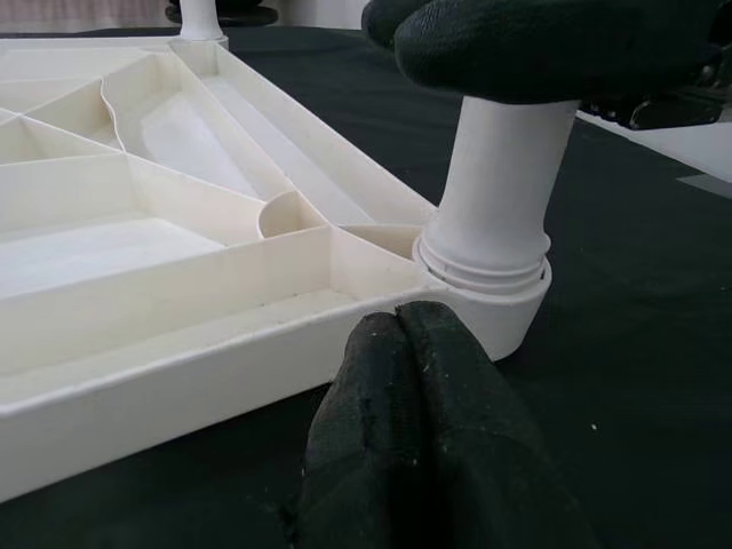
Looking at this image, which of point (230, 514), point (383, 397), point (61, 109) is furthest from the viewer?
point (61, 109)

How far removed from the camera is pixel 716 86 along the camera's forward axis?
0.116 metres

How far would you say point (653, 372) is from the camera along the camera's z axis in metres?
0.198

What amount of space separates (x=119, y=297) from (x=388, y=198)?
147mm

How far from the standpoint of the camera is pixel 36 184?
0.837 feet

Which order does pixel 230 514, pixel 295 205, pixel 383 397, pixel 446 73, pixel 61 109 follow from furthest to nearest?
1. pixel 61 109
2. pixel 295 205
3. pixel 230 514
4. pixel 446 73
5. pixel 383 397

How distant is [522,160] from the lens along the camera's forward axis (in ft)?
0.516

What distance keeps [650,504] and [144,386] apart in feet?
0.548

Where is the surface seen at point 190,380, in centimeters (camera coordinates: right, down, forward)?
(-5.7, 3.3, 15.0)

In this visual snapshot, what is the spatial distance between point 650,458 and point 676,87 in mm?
124

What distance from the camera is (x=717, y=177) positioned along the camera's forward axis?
0.413 m

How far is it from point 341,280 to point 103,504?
0.125 m

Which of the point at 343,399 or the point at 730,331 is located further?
the point at 730,331

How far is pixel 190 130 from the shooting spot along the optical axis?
0.370 m

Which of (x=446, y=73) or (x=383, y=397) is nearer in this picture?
(x=383, y=397)

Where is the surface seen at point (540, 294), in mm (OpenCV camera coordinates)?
(70, 7, 188)

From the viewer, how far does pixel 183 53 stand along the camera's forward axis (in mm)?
490

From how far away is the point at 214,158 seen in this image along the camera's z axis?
329 millimetres

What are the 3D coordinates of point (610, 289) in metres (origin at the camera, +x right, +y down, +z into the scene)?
(0.131, 0.007, 0.247)

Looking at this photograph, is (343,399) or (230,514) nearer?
(343,399)

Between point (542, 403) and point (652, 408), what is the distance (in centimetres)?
4.4

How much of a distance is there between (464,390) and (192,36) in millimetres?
568

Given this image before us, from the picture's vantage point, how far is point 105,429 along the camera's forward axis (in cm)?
14.5
